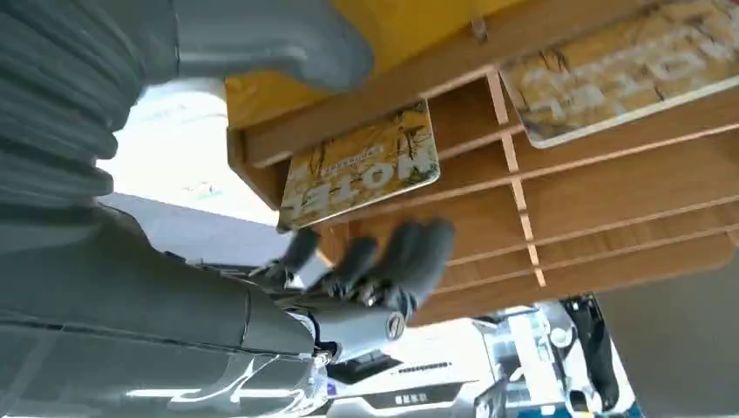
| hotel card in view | YES. |
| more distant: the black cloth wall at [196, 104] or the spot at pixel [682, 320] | Not found. |
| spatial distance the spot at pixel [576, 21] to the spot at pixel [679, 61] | 3.2 cm. |
